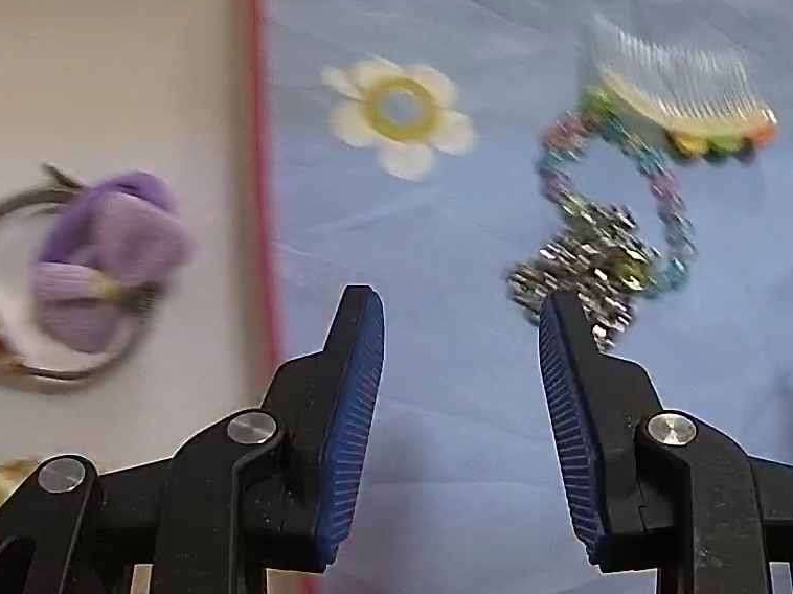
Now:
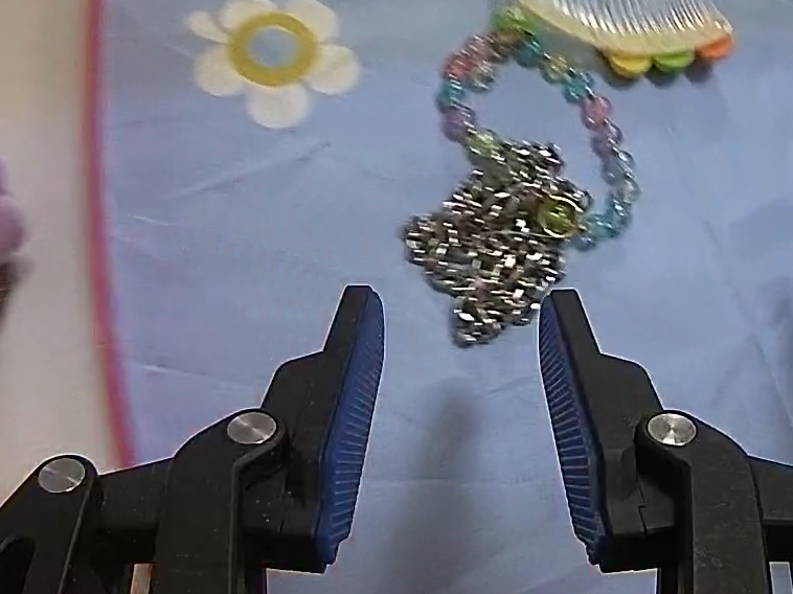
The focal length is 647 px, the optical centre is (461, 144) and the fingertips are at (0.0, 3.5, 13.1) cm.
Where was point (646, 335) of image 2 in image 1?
[690, 370]
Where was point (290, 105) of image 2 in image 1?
[417, 160]
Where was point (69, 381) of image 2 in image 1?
[215, 389]
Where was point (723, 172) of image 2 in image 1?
[762, 241]
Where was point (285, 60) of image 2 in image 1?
[412, 120]
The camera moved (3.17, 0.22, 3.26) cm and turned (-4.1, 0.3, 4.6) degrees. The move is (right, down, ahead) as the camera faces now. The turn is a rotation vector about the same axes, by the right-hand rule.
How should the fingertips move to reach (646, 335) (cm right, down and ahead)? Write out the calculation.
Same point in image 1: (690, 370)
Lens distortion: too large to triangulate
Depth ≈ 17.1 cm
Right of the camera ≈ 5.2 cm
Down from the camera ≈ 5.4 cm
Offset = (right, down, depth) - fingertips = (5.2, 5.4, 17.1) - (0.0, 3.5, 13.1) = (5.2, 1.9, 4.0) cm
Would closing now pinch that exact spot? no
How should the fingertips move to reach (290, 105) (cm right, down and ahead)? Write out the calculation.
Same point in image 1: (417, 160)
Lens distortion: small
With the camera's turn undone = (417, 160) rotated by (4.1, -0.3, -4.6) degrees = (413, 117)
Disparity in x = 413 - 290 = 123 px
Pixels from centre = 413 - 461 = -48 px
Depth = (focal length × move right - pixels from centre × move ahead) / disparity = (647 × 3.17 - (-48) × 3.26) / 123 = (2050.99 - (-156.48)) / 123 = 2207.47 / 123 = 17.9 cm
Right of the camera = (x - centre x) × depth / focal length = (290 - 461) × 17.9 / 647 = -4.7 cm
Down from the camera = (y - centre y) × depth / focal length = (105 - 144) × 17.9 / 647 = -1.1 cm
Offset = (right, down, depth) - fingertips = (-4.7, -1.1, 17.9) - (0.0, 3.5, 13.1) = (-4.7, -4.6, 4.8) cm
Would closing now pinch that exact spot? no
